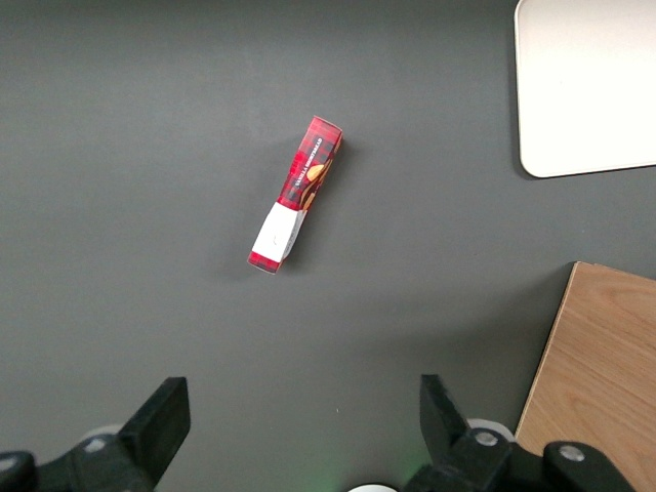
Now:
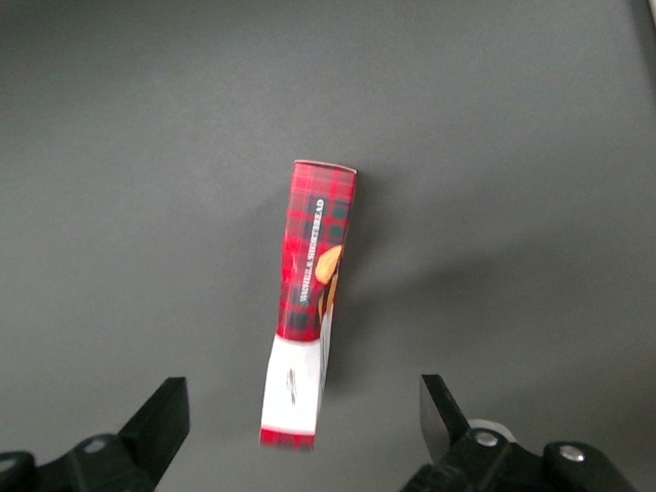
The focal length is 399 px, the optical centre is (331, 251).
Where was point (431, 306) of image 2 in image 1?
[362, 231]
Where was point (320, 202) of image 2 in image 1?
[320, 139]
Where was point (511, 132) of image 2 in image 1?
[433, 145]
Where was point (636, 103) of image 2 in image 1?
[500, 150]
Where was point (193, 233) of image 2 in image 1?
[237, 146]
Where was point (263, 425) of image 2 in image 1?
[253, 250]
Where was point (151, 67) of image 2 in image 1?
[245, 44]
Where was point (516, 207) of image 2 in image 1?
[424, 187]
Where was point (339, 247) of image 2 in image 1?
[322, 165]
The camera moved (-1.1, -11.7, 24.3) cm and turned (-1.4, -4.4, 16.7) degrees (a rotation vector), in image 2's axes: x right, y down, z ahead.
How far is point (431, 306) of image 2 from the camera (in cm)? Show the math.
Same point in image 1: (362, 231)
Lens distortion: small
Without the rotation = (362, 231) rotated by (1.4, 4.4, -16.7) degrees = (384, 209)
Disparity in y = 209 − 306 = -97 px
Pixels from centre = 209 − 251 = -42 px
Depth = (focal length × move down − pixels from centre × move ahead) ÷ disparity = (399 × (-11.7) − (-42) × 24.3) ÷ (-97) = (-4668.3 − (-1020.6)) ÷ (-97) = -3647.7 ÷ (-97) = 37.6 cm
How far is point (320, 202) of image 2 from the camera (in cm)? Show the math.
Same point in image 1: (320, 139)
Lens distortion: small
Without the rotation = (320, 139) rotated by (1.4, 4.4, -16.7) degrees = (317, 132)
Disparity in y = 132 − 202 = -70 px
Pixels from centre = 132 − 251 = -119 px
Depth = (focal length × move down − pixels from centre × move ahead) ÷ disparity = (399 × (-11.7) − (-119) × 24.3) ÷ (-70) = (-4668.3 − (-2891.7)) ÷ (-70) = -1776.6 ÷ (-70) = 25.4 cm
